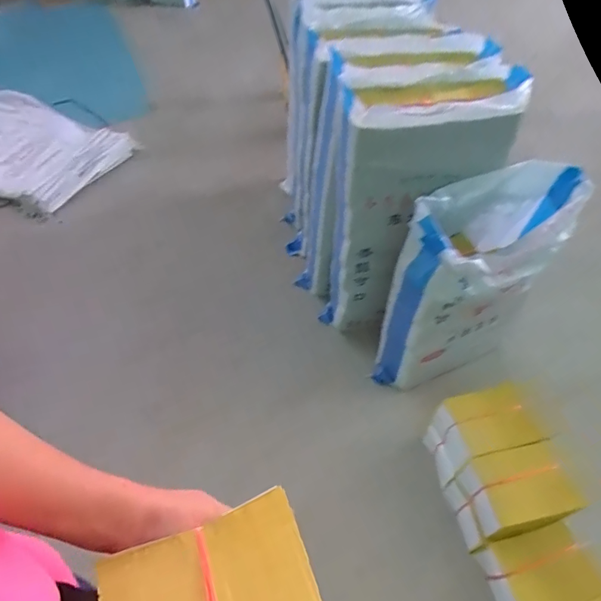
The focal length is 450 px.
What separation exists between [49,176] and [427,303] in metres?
1.62

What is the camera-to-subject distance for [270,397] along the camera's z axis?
5.068ft

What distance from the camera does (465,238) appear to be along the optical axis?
1.25 m

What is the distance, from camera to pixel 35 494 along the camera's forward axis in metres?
0.35

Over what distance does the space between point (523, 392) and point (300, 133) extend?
1125 mm

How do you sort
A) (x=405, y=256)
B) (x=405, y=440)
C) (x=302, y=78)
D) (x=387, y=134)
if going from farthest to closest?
(x=302, y=78)
(x=405, y=440)
(x=405, y=256)
(x=387, y=134)

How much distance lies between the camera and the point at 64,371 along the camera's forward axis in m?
1.85

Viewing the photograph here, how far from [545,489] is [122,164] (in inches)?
74.52

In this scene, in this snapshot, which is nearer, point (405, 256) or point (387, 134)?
point (387, 134)

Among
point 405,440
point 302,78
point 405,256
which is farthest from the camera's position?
point 302,78

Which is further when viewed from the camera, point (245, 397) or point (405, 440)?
point (245, 397)

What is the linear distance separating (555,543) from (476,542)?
7.37 inches

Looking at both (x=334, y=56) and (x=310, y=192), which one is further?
(x=310, y=192)

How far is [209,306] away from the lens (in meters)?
1.75

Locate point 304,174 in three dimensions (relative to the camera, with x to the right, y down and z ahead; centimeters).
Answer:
(1.4, -45.5, 163.3)

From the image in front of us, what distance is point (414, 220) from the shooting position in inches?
43.48

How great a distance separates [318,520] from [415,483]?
0.30 meters

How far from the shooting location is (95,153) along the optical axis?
6.411 ft

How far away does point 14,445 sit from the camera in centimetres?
35.4

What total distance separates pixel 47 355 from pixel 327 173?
1332 mm

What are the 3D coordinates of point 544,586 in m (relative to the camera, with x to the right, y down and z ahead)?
(0.543, 0.639, 1.008)

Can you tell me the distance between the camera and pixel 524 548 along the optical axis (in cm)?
113.0

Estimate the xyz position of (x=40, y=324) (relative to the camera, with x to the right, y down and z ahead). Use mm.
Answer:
(-1028, 93, 1790)
